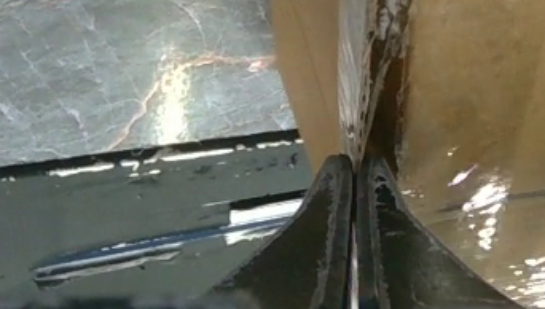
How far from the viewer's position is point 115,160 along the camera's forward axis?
329 mm

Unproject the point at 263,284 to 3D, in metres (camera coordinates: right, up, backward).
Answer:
(-0.001, -0.015, -0.084)

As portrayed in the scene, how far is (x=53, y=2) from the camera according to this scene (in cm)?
26.2

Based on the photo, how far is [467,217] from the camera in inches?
6.32

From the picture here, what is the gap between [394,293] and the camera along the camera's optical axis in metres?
0.078

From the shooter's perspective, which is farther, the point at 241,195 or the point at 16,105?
the point at 241,195

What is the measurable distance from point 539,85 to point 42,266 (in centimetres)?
28.8

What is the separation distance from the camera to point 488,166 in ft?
0.487

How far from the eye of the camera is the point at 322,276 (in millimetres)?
85

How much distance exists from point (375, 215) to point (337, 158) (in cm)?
3.5

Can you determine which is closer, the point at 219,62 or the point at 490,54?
the point at 490,54

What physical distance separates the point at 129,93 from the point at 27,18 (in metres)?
0.055

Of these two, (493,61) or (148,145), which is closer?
(493,61)

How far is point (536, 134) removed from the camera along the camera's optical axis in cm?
14.4

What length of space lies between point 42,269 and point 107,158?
0.073m

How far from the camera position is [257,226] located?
397mm

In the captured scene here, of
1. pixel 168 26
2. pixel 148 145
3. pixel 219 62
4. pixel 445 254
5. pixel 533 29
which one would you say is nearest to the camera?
pixel 445 254

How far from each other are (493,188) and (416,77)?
45mm

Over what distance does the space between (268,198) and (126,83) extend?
0.118 metres

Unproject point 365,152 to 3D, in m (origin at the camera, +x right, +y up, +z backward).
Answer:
(0.019, 0.001, -0.138)

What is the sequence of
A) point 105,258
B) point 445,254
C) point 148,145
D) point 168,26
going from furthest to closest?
point 105,258 > point 148,145 > point 168,26 > point 445,254

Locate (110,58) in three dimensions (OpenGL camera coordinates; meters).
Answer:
(-0.065, 0.040, -0.287)

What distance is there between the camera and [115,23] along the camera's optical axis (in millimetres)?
276
